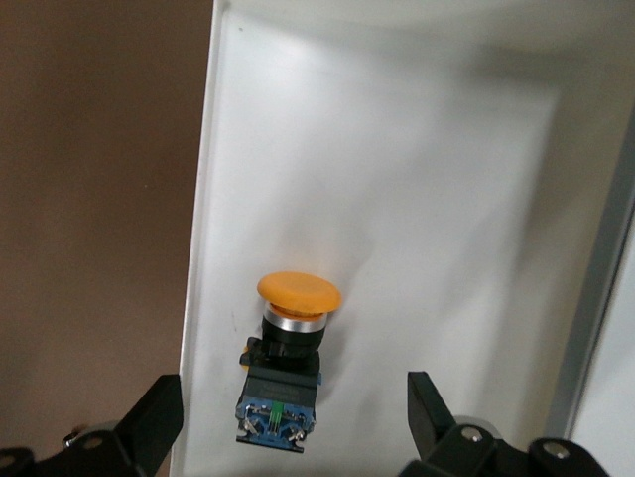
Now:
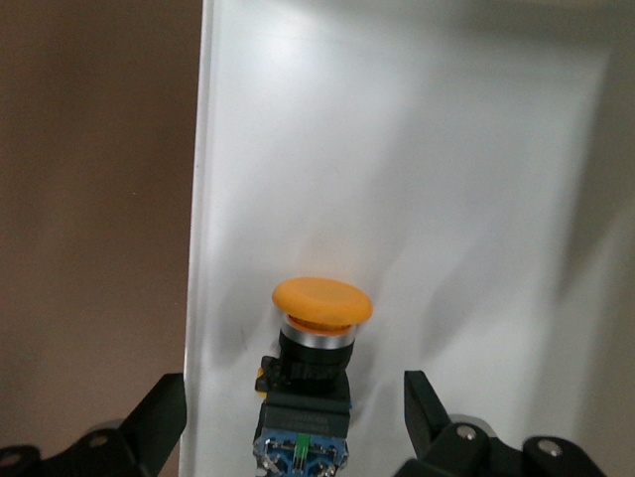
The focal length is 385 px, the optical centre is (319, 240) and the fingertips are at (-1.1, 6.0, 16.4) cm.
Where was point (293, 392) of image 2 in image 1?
[271, 367]
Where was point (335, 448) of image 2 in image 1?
[304, 416]
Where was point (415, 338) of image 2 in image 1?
[380, 327]
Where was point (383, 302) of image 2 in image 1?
[353, 296]
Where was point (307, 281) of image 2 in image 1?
[287, 275]
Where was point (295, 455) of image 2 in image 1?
[270, 420]
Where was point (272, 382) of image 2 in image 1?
[254, 358]
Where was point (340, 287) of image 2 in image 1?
[316, 281]
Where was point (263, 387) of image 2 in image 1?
[246, 361]
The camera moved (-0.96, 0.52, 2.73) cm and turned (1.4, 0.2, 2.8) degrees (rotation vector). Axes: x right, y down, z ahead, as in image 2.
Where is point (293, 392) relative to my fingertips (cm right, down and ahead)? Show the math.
Match in image 1: (271, 367)
Lens distortion: small
With the camera's turn undone = (271, 367) rotated by (-1.4, -0.2, -2.8) degrees = (276, 380)
Parallax in x = 276 - 293 = -17 px
Pixels from centre = 276 - 319 = -43 px
Depth = (focal length * move right - pixels from centre * move ahead) / parallax = (385 * (-0.96) - (-43) * 2.73) / (-17) = (-369.6 - (-117.39)) / (-17) = -252.21 / (-17) = 14.8 cm
Right of the camera = (x - centre x) * depth / focal length = (293 - 319) * 14.8 / 385 = -1.0 cm
Down from the camera = (y - centre y) * depth / focal length = (392 - 240) * 14.8 / 385 = 5.8 cm
Offset = (right, down, depth) - fingertips = (-1.0, 5.8, 14.8) - (-1.1, 6.0, 16.4) = (0.1, -0.2, -1.6) cm
Between the fingers? yes
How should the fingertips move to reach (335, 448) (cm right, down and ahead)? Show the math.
Match in image 1: (304, 416)
Lens distortion: small
With the camera's turn undone = (304, 416) rotated by (-1.4, -0.2, -2.8) degrees = (311, 428)
Parallax in x = 311 - 335 = -24 px
Pixels from centre = 311 - 319 = -8 px
Depth = (focal length * move right - pixels from centre * move ahead) / parallax = (385 * (-0.96) - (-8) * 2.73) / (-24) = (-369.6 - (-21.84)) / (-24) = -347.76 / (-24) = 14.5 cm
Right of the camera = (x - centre x) * depth / focal length = (335 - 319) * 14.5 / 385 = 0.6 cm
Down from the camera = (y - centre y) * depth / focal length = (448 - 240) * 14.5 / 385 = 7.8 cm
Offset = (right, down, depth) - fingertips = (0.6, 7.8, 14.5) - (-1.1, 6.0, 16.4) = (1.7, 1.8, -1.9) cm
Between the fingers? maybe
